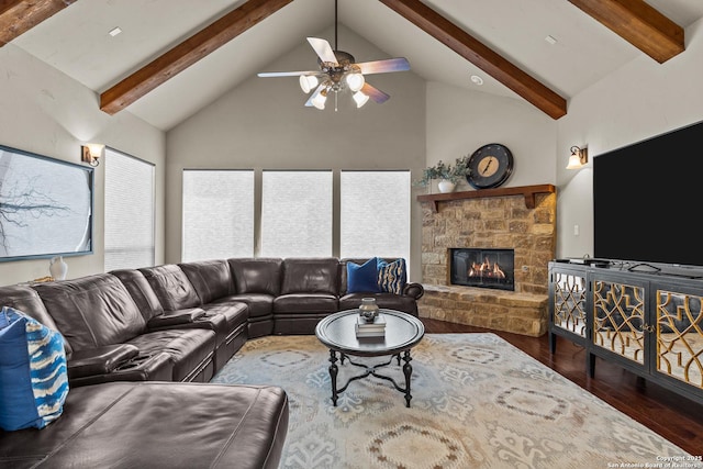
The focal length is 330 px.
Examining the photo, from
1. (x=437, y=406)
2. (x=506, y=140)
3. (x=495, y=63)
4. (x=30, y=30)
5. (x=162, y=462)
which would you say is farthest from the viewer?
(x=506, y=140)

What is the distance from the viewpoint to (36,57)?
9.71 ft

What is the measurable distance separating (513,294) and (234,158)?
448 cm

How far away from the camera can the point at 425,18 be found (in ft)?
12.3

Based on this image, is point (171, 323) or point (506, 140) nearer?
point (171, 323)

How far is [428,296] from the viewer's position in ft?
15.7

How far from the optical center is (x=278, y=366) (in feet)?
9.89

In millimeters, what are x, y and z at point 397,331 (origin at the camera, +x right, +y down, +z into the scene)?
(358, 760, 2627)

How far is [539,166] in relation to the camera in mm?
4363

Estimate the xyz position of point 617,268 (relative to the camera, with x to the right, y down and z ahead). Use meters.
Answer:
(2.14, 0.27, 2.68)

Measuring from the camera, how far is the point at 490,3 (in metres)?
3.22

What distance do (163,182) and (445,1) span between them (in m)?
4.52

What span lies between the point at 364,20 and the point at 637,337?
4.87m

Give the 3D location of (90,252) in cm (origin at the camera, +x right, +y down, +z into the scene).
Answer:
(-280, 19, 358)

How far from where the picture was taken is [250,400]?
144 cm

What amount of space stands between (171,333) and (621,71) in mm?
4578

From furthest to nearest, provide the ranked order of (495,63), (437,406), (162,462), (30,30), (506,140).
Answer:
(506,140), (495,63), (30,30), (437,406), (162,462)

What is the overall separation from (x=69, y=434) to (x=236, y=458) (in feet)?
2.13

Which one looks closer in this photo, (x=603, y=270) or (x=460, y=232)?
(x=603, y=270)

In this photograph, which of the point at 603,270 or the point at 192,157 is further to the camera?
the point at 192,157

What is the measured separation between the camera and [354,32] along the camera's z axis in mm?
5332

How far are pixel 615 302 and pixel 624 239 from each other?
0.60m

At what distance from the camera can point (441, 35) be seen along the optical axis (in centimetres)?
386
